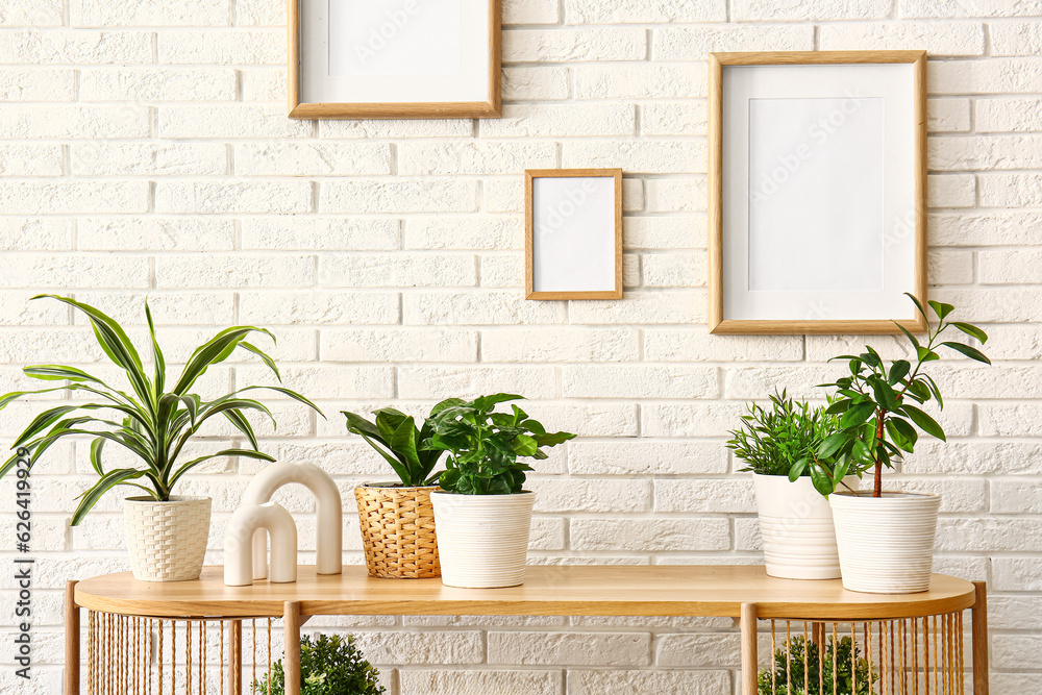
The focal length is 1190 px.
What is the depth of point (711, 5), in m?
1.858
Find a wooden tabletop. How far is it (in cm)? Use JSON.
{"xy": [526, 596], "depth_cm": 154.4}
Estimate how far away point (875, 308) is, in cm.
183.5
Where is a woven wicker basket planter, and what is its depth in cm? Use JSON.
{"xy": [398, 531], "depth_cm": 165.8}
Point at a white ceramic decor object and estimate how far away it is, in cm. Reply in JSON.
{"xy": [322, 504], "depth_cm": 168.6}
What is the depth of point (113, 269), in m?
1.874
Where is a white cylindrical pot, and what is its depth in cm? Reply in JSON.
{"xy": [886, 540], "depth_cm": 155.2}
